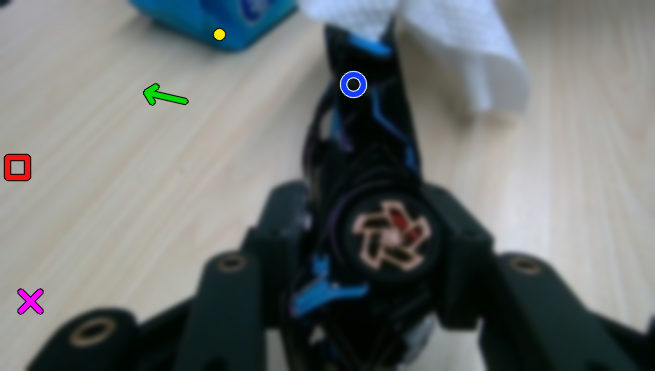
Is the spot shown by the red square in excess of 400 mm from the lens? no
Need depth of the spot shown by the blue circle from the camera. 95 mm
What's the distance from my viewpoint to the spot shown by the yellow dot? 225 mm
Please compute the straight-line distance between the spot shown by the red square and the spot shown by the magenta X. 95 mm
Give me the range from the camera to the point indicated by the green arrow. 225 mm
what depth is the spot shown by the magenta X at 145 mm
